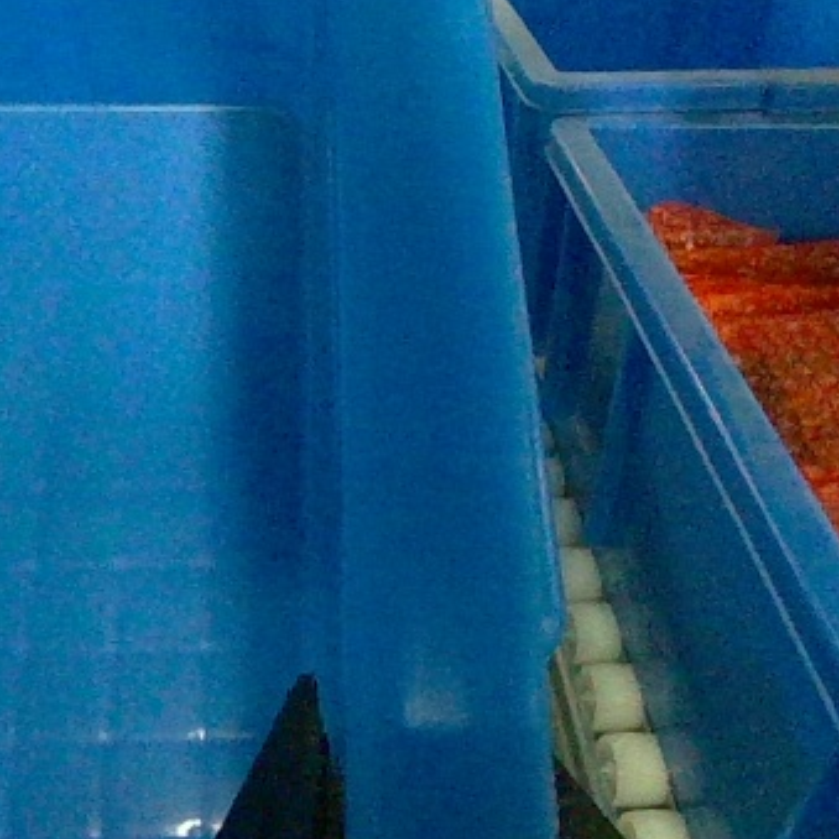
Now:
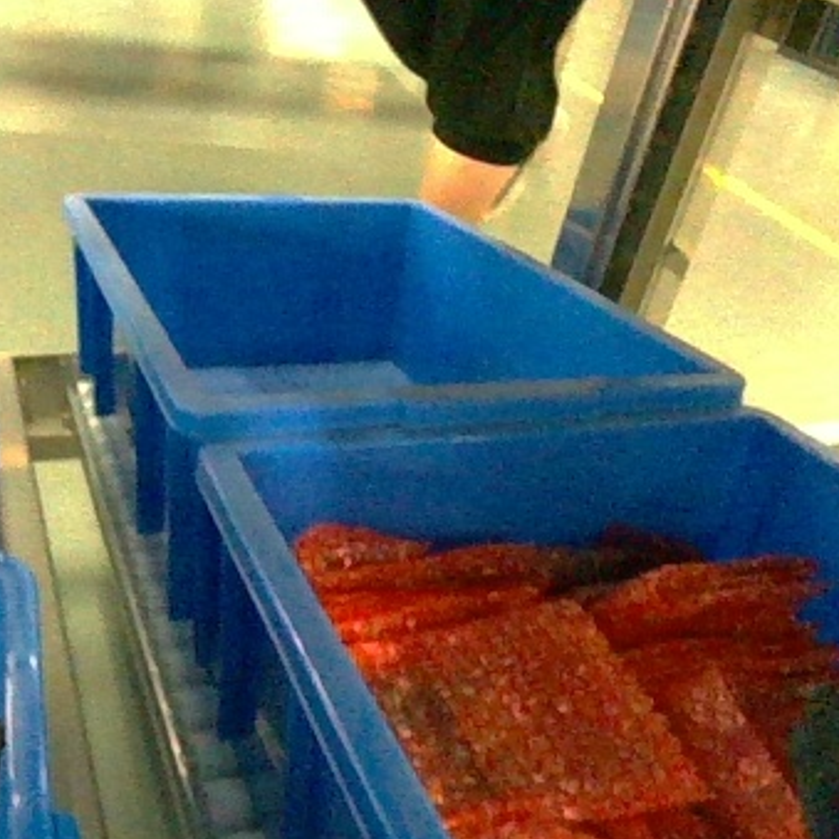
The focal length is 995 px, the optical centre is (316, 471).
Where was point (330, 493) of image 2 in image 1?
[682, 173]
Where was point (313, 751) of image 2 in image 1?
[640, 398]
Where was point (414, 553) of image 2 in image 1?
[762, 241]
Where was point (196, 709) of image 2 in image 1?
hidden
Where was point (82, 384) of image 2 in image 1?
hidden
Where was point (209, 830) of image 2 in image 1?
hidden
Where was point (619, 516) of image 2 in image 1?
out of view
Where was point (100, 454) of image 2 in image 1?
hidden
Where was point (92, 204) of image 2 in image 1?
out of view
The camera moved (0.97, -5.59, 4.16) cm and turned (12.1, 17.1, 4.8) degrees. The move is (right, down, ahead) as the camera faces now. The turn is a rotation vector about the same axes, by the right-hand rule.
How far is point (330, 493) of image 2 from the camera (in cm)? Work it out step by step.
Match in image 1: (682, 173)
Lens distortion: small
With the camera's turn undone = (682, 173) rotated by (-12.1, -17.1, -4.8) degrees = (346, 388)
Shift in y = 388 - 493 = -105 px
Pixels from centre = 388 - 471 = -83 px
Depth = (focal length * move down - pixels from centre * move ahead) / shift = (995 * (-5.59) - (-83) * 4.16) / (-105) = (-5562.05 - (-345.28)) / (-105) = -5216.77 / (-105) = 49.7 cm
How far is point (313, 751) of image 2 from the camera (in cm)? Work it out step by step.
Match in image 1: (640, 398)
Lens distortion: small
With the camera's turn undone = (640, 398) rotated by (-12.1, -17.1, -4.8) degrees = (334, 595)
Shift in y = 595 - 751 = -156 px
Pixels from centre = 595 - 471 = 124 px
Depth = (focal length * move down - pixels from centre * move ahead) / shift = (995 * (-5.59) - 124 * 4.16) / (-156) = (-5562.05 - 515.84) / (-156) = -6077.89 / (-156) = 39.0 cm
